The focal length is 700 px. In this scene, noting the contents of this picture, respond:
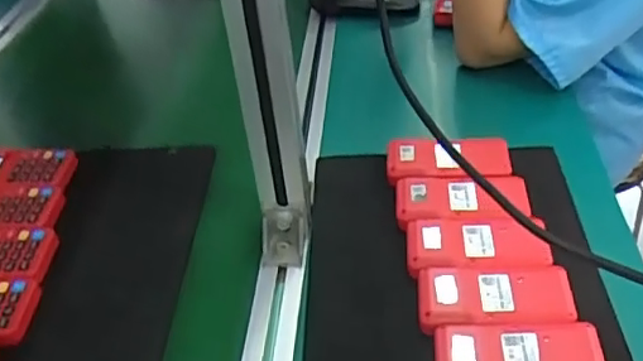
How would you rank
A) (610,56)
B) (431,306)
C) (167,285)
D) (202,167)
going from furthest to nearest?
1. (610,56)
2. (202,167)
3. (167,285)
4. (431,306)

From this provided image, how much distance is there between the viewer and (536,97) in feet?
2.788

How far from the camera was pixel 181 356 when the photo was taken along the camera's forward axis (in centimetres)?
56.0

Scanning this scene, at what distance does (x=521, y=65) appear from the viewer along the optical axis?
2.809 feet

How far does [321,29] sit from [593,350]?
688mm

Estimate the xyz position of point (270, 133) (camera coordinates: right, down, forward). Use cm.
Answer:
(-4.1, -3.9, 60.7)

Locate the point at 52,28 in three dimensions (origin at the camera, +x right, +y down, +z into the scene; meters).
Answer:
(-0.436, -0.249, 1.253)

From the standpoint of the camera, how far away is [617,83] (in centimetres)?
87.4

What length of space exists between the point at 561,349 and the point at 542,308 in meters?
0.042

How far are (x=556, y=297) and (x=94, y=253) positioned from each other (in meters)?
0.394

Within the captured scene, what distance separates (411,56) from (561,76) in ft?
0.784

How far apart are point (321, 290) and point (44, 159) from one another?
1.068 ft

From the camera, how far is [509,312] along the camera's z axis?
524 millimetres

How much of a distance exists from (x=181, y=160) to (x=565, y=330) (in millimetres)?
414

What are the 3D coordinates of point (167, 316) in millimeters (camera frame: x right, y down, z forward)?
(-120, 109, 581)

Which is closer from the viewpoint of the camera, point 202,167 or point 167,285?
point 167,285

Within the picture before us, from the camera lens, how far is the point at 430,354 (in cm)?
53.6

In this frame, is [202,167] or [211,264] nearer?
[211,264]

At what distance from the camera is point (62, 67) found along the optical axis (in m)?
1.250

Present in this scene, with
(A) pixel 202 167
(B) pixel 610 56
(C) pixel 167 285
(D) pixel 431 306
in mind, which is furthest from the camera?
(B) pixel 610 56

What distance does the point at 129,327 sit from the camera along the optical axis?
57.6 centimetres

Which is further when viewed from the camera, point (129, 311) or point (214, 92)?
point (214, 92)

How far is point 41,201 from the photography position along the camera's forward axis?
27.41 inches
